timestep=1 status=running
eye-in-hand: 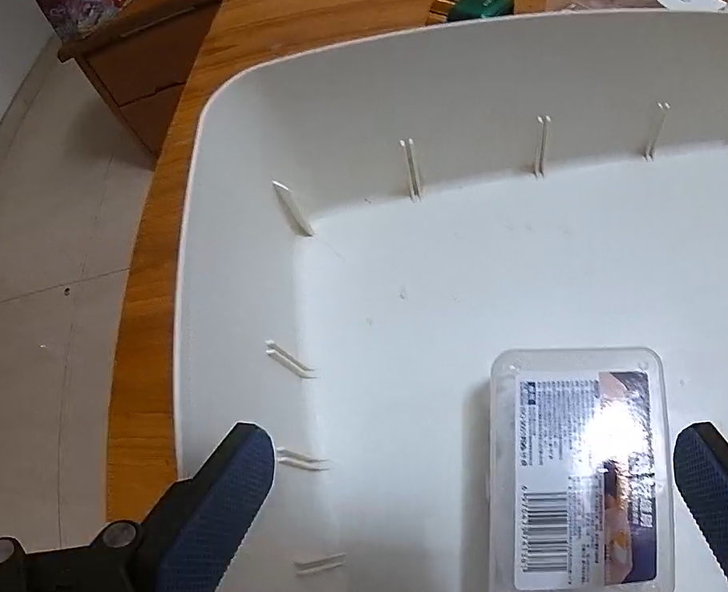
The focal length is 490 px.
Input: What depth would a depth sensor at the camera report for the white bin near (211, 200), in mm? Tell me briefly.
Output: I'd say 152 mm.
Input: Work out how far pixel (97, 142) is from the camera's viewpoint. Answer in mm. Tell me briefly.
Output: Maybe 1421 mm.
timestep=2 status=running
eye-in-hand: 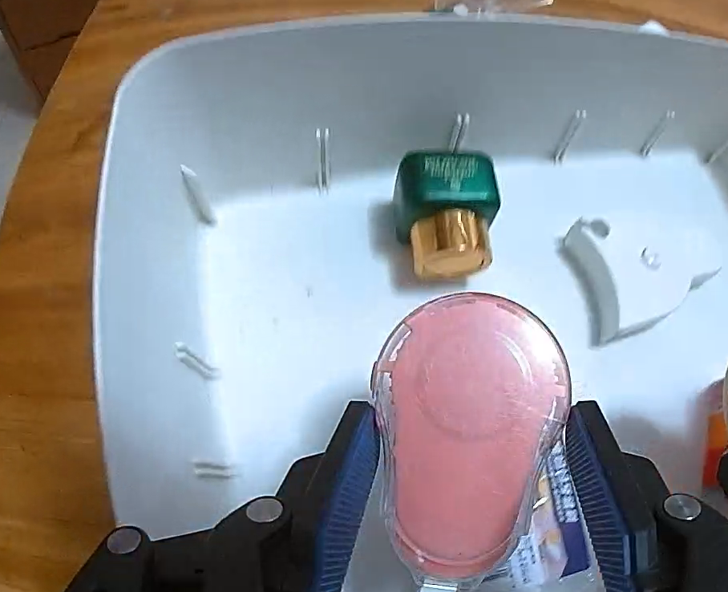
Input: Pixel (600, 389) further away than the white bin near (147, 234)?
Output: yes
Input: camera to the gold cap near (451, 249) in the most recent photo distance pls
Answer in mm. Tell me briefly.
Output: Looks like 173 mm.
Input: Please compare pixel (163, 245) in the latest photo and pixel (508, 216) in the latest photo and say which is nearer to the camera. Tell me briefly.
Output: Pixel (163, 245) in the latest photo is nearer the lens.
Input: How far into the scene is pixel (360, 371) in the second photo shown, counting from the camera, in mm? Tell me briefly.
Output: I'd estimate 186 mm.
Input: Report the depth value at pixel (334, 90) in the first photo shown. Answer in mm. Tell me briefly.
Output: Estimated at 169 mm.
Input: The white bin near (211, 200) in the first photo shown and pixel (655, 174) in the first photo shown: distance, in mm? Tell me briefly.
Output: They're about 196 mm apart.
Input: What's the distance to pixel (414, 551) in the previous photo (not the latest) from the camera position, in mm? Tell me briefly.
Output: 161 mm from the camera.
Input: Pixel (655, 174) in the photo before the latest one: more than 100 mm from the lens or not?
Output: yes
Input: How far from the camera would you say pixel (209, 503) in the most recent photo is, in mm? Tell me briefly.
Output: It's roughly 154 mm from the lens.
